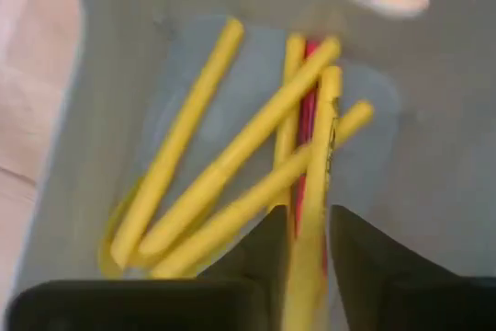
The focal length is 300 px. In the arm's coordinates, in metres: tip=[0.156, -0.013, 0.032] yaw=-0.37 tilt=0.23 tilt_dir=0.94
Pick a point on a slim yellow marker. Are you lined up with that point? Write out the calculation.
Slim yellow marker: at (226, 222)
Going straight down, the gripper lands at: (310, 217)
Gap right in the image ≈ -0.034 m
Gap up in the image ≈ -0.008 m
Image right, in the arm's axes = (cos(yaw), sin(yaw)) = (cos(-0.37), sin(-0.37)) = (0.932, -0.362)
Image up, in the arm's axes = (-sin(yaw), cos(yaw)) = (0.362, 0.932)
Move = gap right * image right + gap up * image up = -0.034 * (0.932, -0.362) + (-0.008) * (0.362, 0.932) = (-0.035, 0.005) m
Target = tip + move = (0.156, -0.013) + (-0.035, 0.005) = (0.121, -0.008) m
Length of the move = sqrt((-0.035)^2 + 0.005^2) = 0.035 m
Lined up (within 0.02 m)? 0.035 >= 0.02, so no
